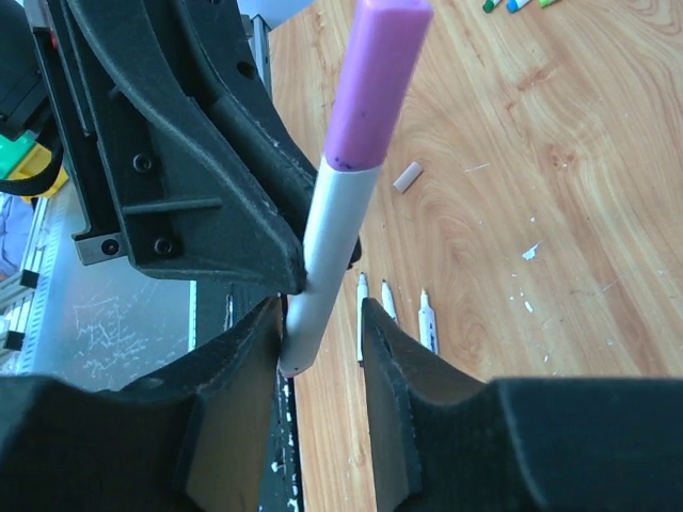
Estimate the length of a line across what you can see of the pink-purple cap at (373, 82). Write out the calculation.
Physical size ≈ 1.2 cm
Edge pixels: (340, 75), (405, 90)
Size in the image = √((405 − 340)² + (90 − 75)²) = 67 px
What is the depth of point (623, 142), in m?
0.312
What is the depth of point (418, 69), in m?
0.447
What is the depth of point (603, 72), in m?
0.340
